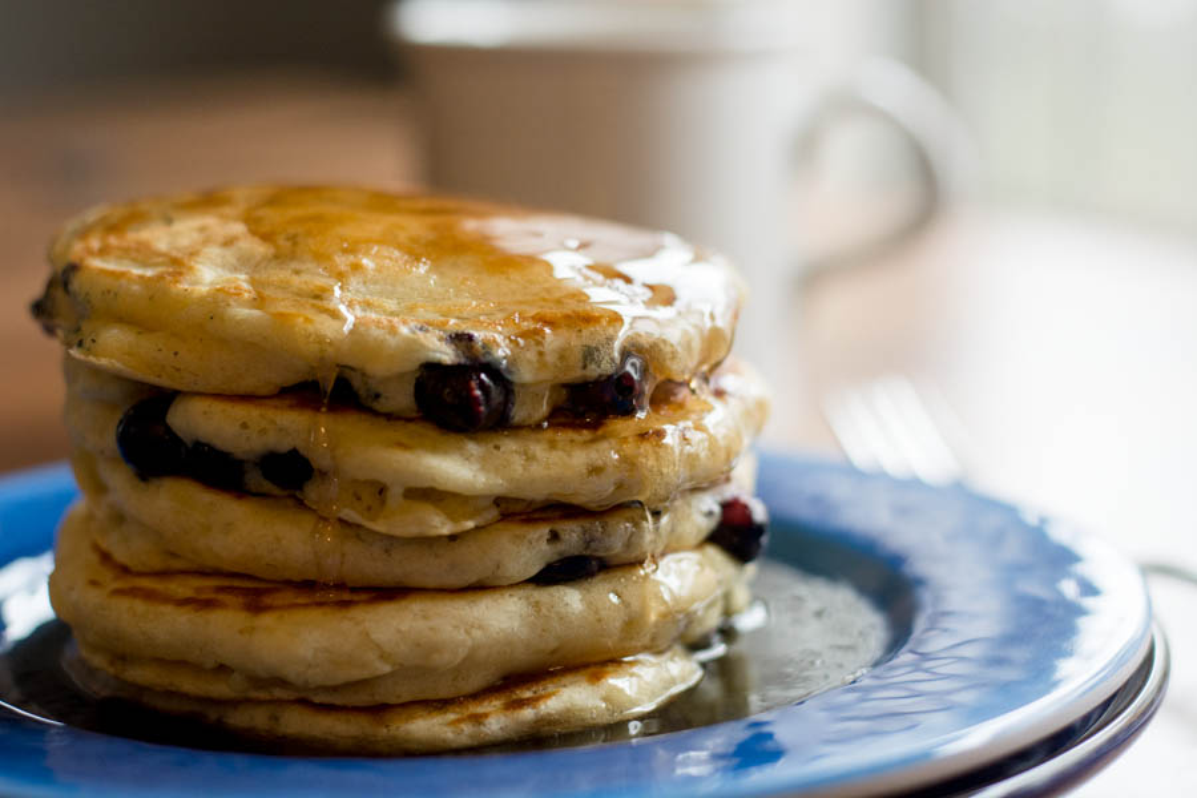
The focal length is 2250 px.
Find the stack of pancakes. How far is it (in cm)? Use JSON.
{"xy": [397, 463], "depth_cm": 29.9}
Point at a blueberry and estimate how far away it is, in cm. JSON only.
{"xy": [463, 397], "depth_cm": 29.6}
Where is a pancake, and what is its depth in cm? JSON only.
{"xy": [381, 298], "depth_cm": 30.9}
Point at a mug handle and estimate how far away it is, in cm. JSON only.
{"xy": [913, 124], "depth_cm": 55.3}
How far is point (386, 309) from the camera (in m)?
0.305
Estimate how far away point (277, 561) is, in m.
0.311
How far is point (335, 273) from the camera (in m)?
0.314
